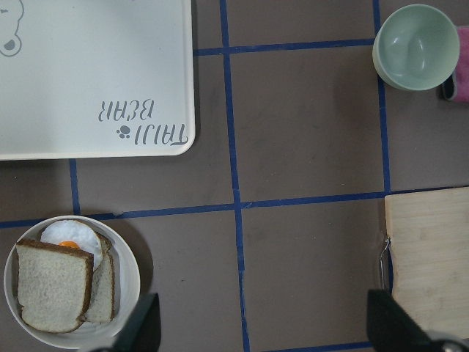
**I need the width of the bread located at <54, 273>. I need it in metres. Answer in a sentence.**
A gripper closing on the bread located at <54, 273> needs an opening of about 0.110 metres.

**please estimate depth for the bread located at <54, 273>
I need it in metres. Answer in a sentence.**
In this image, the depth of the bread located at <54, 273> is roughly 0.484 metres.

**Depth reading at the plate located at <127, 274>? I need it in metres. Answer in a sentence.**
The plate located at <127, 274> is at a depth of 0.522 metres.

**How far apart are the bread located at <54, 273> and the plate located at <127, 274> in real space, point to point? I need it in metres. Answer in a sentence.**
In the real scene, the bread located at <54, 273> and the plate located at <127, 274> are separated by 0.101 metres, point to point.

